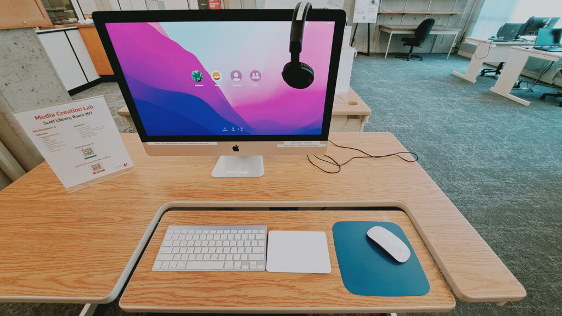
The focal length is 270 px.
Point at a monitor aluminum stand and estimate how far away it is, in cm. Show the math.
Location: (239, 167)
Endpoints: (212, 169), (263, 165)
Size in pixels = sqrt((263 - 212)^2 + (169 - 165)^2) = 51 px
Actual size ≈ 17.3 cm
Depth = focal length * actual size / size in pixels = 270 * 17.3 / 51 = 91.6 cm
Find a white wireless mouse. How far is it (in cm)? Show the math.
Location: (389, 243)
Endpoints: (370, 228), (408, 258)
Size in pixels = sqrt((408 - 370)^2 + (258 - 228)^2) = 48 px
Actual size ≈ 11.8 cm
Depth = focal length * actual size / size in pixels = 270 * 11.8 / 48 = 66.4 cm
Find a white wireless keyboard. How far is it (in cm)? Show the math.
Location: (213, 248)
Endpoints: (158, 252), (265, 245)
Size in pixels = sqrt((265 - 158)^2 + (252 - 245)^2) = 107 px
Actual size ≈ 26.6 cm
Depth = focal length * actual size / size in pixels = 270 * 26.6 / 107 = 67.1 cm
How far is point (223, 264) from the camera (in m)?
0.647
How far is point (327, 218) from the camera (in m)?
0.767
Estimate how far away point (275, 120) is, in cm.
79.2
